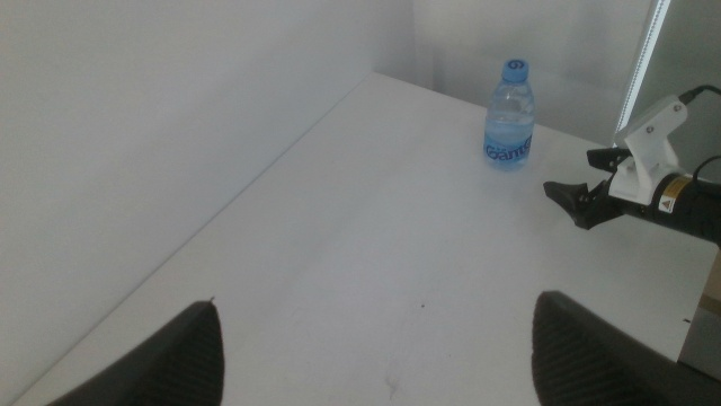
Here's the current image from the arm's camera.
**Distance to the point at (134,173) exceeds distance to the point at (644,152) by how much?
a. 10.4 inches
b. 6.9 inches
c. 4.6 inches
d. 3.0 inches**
c

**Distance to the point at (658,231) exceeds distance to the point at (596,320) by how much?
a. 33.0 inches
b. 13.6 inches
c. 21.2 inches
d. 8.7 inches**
c

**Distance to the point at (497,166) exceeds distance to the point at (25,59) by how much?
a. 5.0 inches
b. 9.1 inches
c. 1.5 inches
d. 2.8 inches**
b

